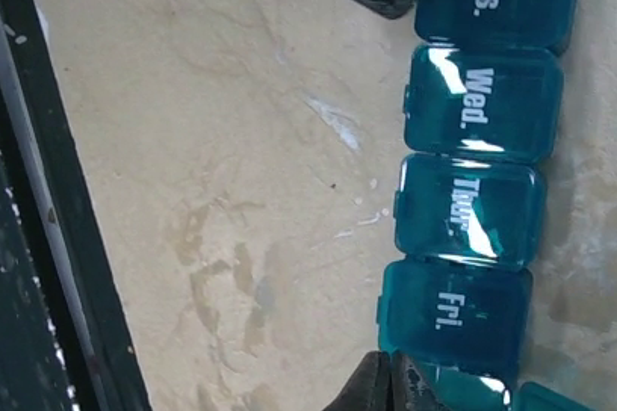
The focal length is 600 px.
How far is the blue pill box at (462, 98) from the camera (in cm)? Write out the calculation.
True size ~ 4.0 cm
Opposite edges: (405, 92), (558, 110)
Size in the image = sqrt((558 - 405)**2 + (110 - 92)**2) = 154 px
Depth = focal length * true size / size in the image = 600 * 4.0 / 154 = 15.6 cm
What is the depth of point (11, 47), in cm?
24.8
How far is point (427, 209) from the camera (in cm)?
16.4
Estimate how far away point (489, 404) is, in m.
0.167
